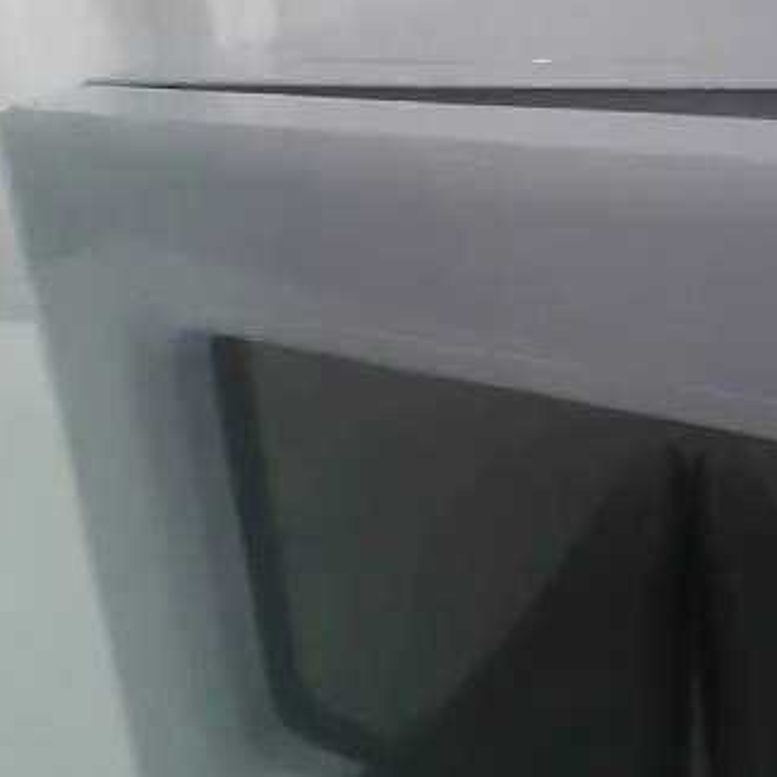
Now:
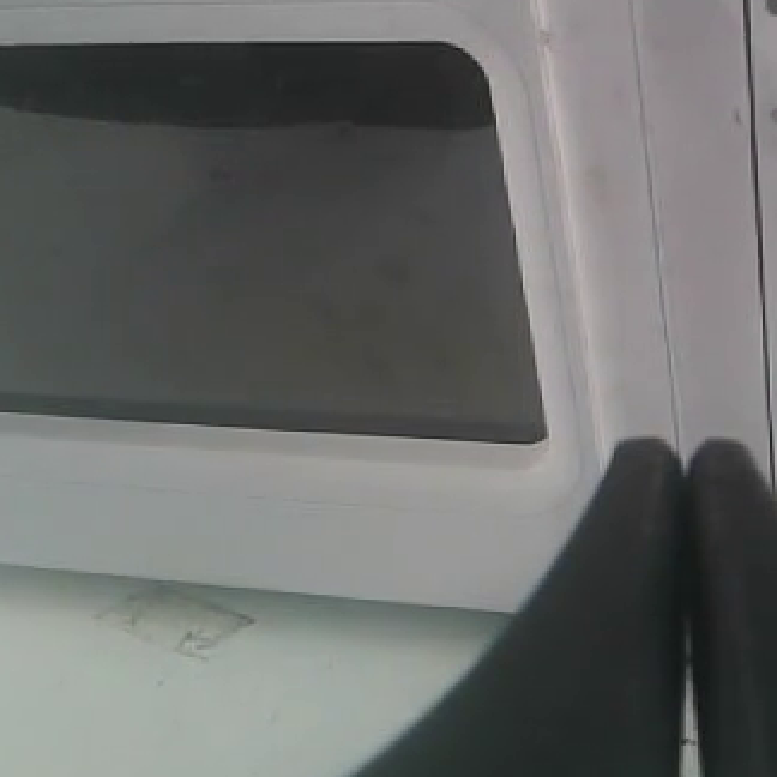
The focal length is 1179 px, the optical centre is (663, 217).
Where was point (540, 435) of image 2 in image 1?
out of view
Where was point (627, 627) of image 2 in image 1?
on the gripper
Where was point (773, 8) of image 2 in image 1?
out of view
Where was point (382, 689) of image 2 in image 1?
out of view
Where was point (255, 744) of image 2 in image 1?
out of view
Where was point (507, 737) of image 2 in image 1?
on the gripper
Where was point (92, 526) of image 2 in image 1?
out of view
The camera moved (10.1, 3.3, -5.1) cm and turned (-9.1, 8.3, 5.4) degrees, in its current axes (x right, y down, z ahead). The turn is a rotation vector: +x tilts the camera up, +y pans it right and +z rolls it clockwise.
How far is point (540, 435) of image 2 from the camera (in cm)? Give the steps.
Same point in image 1: out of view, so can't triangulate
Depth by eye ~ 33.8 cm
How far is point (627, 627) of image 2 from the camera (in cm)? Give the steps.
Same point in image 1: it moves with the camera, so can't triangulate
Depth by eye ~ 8.1 cm
